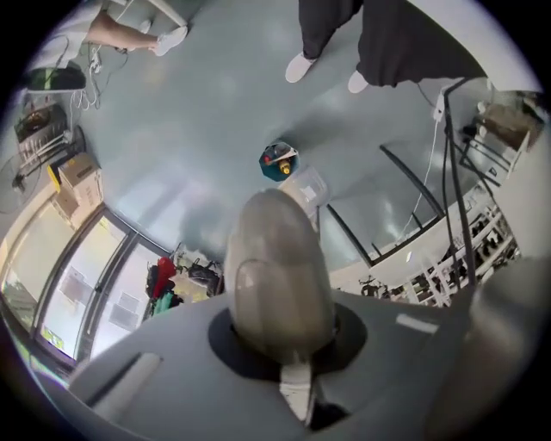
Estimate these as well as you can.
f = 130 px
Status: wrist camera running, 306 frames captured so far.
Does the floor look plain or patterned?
The floor looks plain, with a smooth grey-green surface.
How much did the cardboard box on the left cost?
The photo doesn't show what the cardboard box cost, so I can't tell.
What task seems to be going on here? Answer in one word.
Tidying
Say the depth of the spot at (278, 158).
73.4cm
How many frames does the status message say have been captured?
The status message says 306 frames have been captured.
